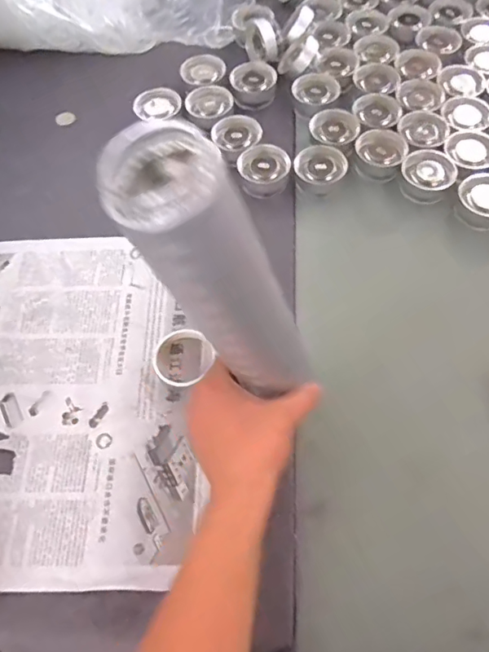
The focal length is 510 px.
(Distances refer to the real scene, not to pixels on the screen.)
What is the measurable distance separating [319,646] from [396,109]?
0.62m

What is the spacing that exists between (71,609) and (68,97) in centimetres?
64.9

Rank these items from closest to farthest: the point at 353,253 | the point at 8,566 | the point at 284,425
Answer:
the point at 284,425
the point at 8,566
the point at 353,253

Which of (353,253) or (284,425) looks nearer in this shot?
(284,425)

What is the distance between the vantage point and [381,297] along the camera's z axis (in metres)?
0.62

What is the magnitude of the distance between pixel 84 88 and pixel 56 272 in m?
0.31

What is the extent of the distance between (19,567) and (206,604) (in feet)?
0.69

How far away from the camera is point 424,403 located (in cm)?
58.8

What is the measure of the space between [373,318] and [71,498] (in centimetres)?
39.1

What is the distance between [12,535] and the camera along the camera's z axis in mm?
460

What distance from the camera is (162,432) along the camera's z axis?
19.91 inches

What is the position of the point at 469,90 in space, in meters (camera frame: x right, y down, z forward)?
(0.305, -0.318, 0.688)

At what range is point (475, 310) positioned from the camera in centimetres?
56.5

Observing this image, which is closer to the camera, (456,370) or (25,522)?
(25,522)

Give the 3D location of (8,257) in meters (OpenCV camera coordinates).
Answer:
(-0.283, -0.083, 0.610)

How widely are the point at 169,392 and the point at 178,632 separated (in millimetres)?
245

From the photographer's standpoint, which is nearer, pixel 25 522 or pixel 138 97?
pixel 25 522

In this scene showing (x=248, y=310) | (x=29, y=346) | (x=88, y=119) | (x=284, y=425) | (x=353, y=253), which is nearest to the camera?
(x=248, y=310)

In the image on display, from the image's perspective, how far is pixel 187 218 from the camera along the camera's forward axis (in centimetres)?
25.4

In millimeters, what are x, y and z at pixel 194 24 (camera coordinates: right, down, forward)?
(-72, -434, 733)

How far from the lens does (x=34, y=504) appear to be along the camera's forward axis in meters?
0.48

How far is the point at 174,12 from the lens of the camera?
72.2 centimetres

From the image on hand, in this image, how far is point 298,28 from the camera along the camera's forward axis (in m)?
0.72
